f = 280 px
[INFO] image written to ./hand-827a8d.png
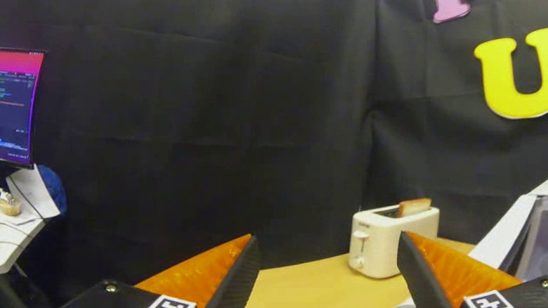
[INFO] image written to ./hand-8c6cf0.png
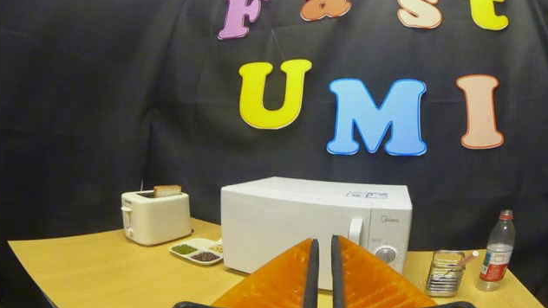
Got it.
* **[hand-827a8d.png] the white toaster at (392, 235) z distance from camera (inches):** 20.0
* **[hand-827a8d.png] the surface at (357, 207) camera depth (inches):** 40.1
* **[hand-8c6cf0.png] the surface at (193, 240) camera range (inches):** 31.6
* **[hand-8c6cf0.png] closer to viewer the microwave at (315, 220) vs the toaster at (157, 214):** microwave
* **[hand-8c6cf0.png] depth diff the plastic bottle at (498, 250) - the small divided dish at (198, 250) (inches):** -13.1
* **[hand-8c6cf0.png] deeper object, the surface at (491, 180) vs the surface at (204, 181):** surface at (204, 181)
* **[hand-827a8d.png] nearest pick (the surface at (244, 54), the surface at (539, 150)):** surface at (539, 150)
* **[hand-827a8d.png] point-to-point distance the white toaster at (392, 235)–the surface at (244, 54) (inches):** 29.5
